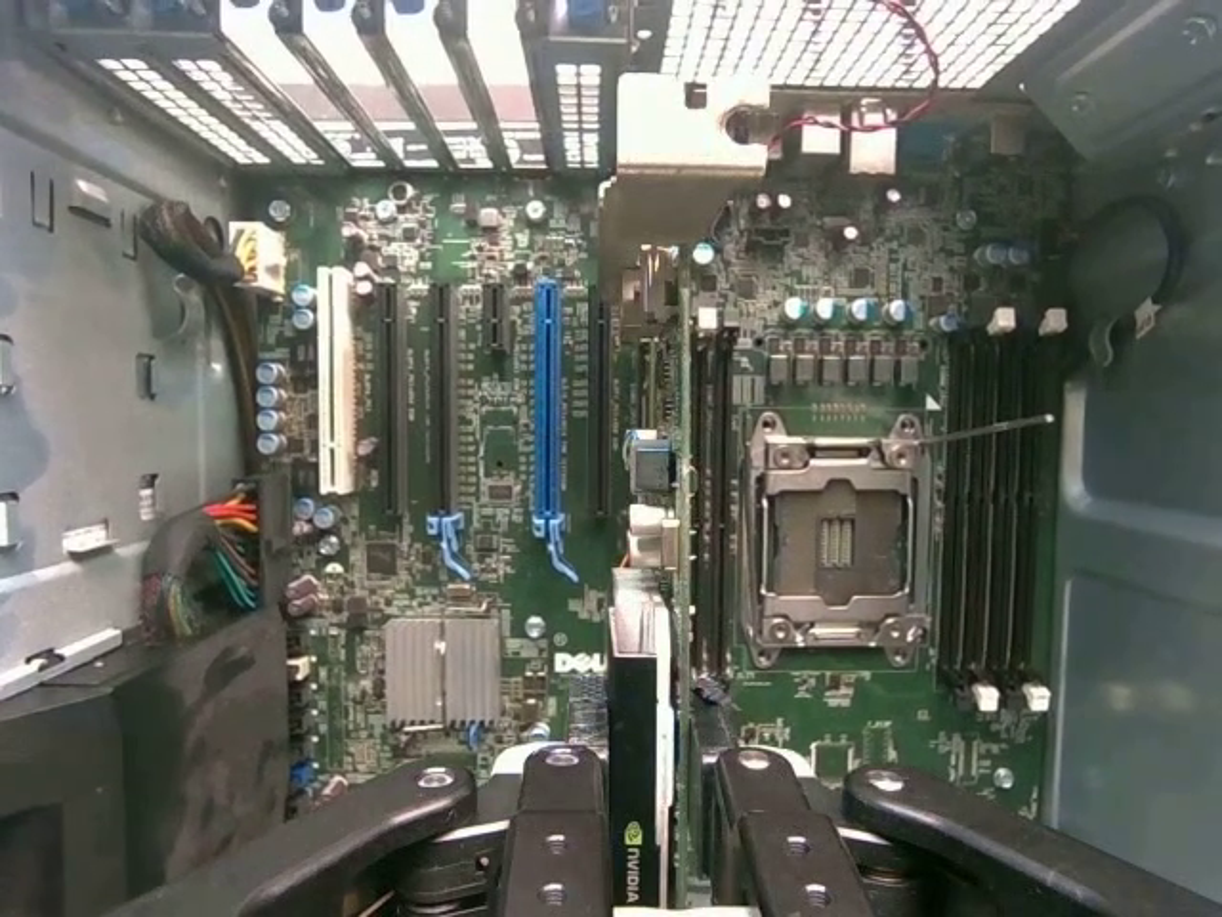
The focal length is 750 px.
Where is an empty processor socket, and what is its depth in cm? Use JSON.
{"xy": [837, 545], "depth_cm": 30.1}
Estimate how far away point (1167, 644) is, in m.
0.246
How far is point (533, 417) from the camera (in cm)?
29.9
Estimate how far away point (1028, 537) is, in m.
0.301
